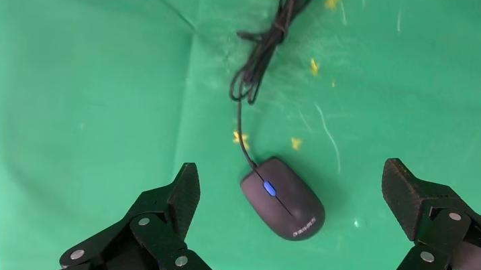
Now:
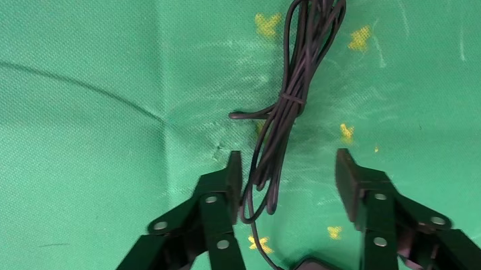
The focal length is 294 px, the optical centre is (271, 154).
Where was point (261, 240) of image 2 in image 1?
[243, 136]
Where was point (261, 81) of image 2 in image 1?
[263, 16]
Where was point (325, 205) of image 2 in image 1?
[292, 119]
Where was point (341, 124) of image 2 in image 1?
[311, 59]
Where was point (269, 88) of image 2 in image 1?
[267, 22]
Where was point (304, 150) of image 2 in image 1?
[283, 72]
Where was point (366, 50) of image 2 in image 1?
[335, 10]
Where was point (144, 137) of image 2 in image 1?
[179, 36]
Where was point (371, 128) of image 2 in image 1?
[331, 67]
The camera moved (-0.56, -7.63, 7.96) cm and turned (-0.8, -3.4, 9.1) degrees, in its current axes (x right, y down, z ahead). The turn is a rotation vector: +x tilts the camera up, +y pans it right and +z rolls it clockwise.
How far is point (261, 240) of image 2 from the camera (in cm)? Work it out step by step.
Match in image 1: (243, 136)
Lens distortion: small
Without the rotation = (243, 136) rotated by (0.8, 3.4, -9.1) degrees = (258, 135)
Parallax in y = 135 - 240 = -105 px
Pixels from centre = 135 - 154 = -19 px
Depth = (focal length * move down - pixels from centre * move ahead) / parallax = (294 * (-7.63) - (-19) * 7.96) / (-105) = (-2243.22 - (-151.24)) / (-105) = -2091.98 / (-105) = 19.9 cm
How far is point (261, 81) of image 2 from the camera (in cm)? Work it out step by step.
Match in image 1: (263, 16)
Lens distortion: small
Without the rotation = (263, 16) rotated by (0.8, 3.4, -9.1) degrees = (258, 13)
Parallax in y = 13 - 81 = -68 px
Pixels from centre = 13 - 154 = -141 px
Depth = (focal length * move down - pixels from centre * move ahead) / parallax = (294 * (-7.63) - (-141) * 7.96) / (-68) = (-2243.22 - (-1122.36)) / (-68) = -1120.86 / (-68) = 16.5 cm
